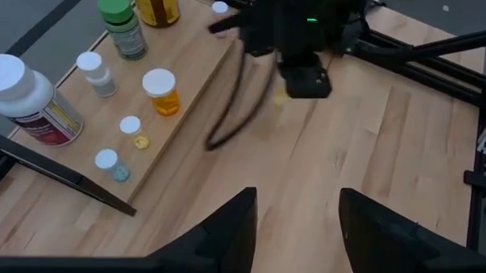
Query: In the image, which direction should the white bottle at (x=22, y=94) be nudged to increase its distance from the orange white-capped bottle at (x=159, y=81), right or left?
Result: left
Query: The gripper is over the orange white-capped bottle at (x=159, y=81) and must go to the white bottle at (x=22, y=94). Which way across the image should it move, left or right?
Result: left
